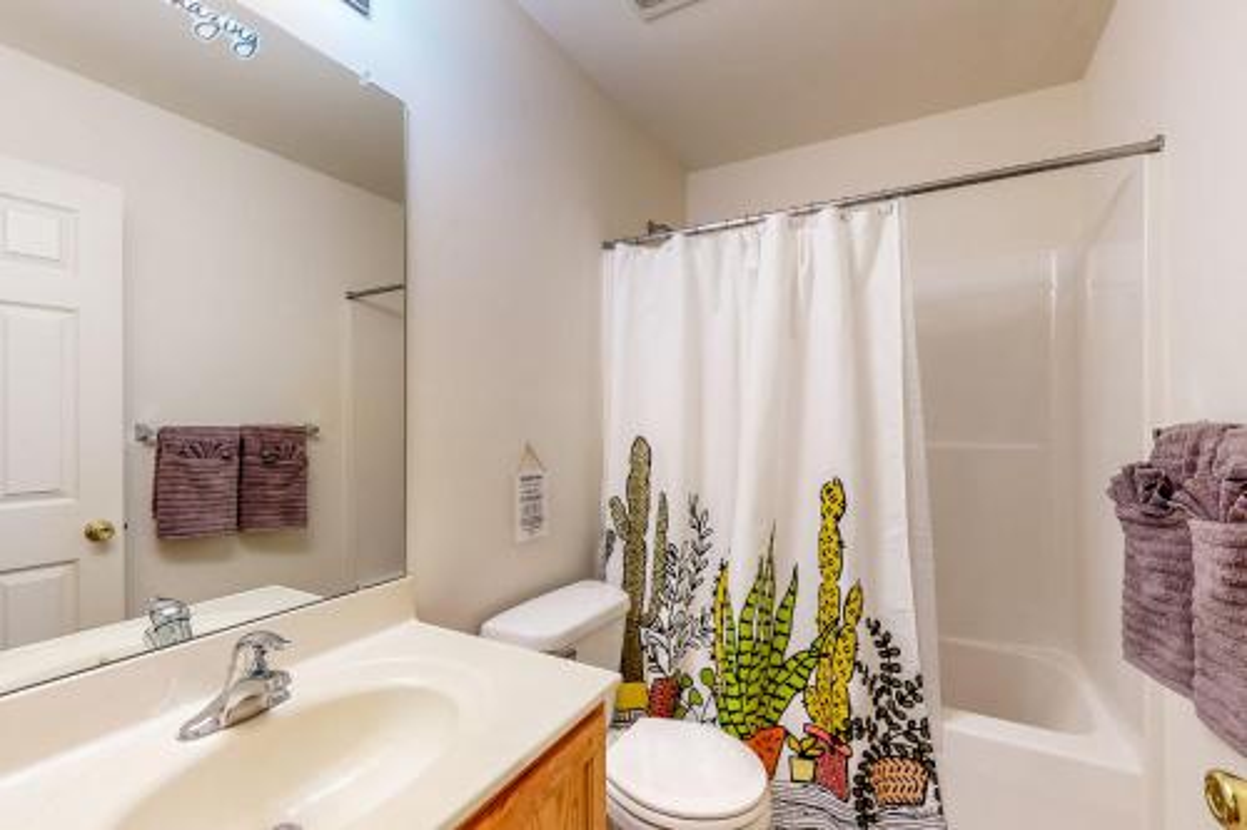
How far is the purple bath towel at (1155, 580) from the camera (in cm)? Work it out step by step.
Edges: (1145, 461), (1167, 687)
Real span ≈ 35.1 cm
Apparent span = √((1167 - 1145)² + (687 - 461)²) = 227 px
Focal length ≈ 560 px
Depth = focal length · real span / apparent span = 560 · 35.1 / 227 = 86.6 cm
